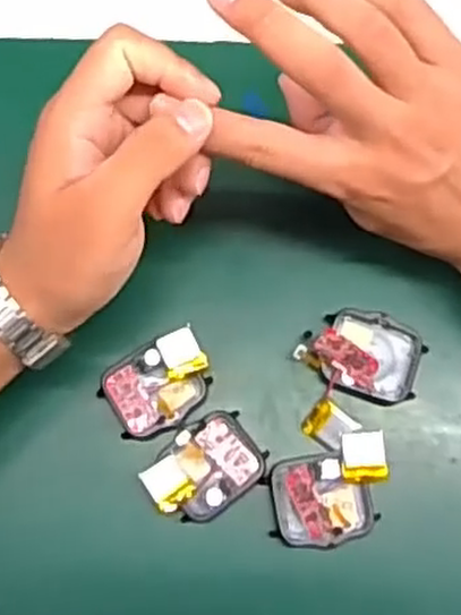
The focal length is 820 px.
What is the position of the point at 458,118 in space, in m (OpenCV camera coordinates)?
(0.091, -0.076, 0.325)

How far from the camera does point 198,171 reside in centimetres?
32.8

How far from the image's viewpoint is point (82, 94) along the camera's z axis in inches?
11.75

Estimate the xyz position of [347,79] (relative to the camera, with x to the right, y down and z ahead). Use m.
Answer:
(0.043, -0.084, 0.298)

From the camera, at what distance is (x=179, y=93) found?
308mm

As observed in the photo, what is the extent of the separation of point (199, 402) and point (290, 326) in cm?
5.8

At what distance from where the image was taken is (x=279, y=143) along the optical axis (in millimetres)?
316

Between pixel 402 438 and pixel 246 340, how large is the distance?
0.086 m

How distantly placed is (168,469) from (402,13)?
221 millimetres

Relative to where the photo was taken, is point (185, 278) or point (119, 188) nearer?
point (119, 188)

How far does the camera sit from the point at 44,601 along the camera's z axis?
0.399 metres

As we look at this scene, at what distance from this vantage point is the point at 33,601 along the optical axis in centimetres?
39.8

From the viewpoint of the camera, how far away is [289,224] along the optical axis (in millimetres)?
419

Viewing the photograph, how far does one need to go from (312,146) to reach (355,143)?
1.7cm

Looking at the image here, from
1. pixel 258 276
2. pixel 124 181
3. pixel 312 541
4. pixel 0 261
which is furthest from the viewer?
pixel 258 276

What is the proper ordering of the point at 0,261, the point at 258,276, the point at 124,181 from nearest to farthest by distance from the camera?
the point at 124,181
the point at 0,261
the point at 258,276

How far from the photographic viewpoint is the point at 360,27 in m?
0.299

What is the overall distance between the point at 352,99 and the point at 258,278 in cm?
13.0

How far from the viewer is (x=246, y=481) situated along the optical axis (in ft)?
1.246

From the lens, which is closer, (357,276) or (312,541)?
(312,541)

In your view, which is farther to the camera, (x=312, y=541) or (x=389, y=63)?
(x=312, y=541)

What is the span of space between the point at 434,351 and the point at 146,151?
0.608ft

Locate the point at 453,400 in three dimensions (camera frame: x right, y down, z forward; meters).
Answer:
(0.105, 0.043, 0.397)
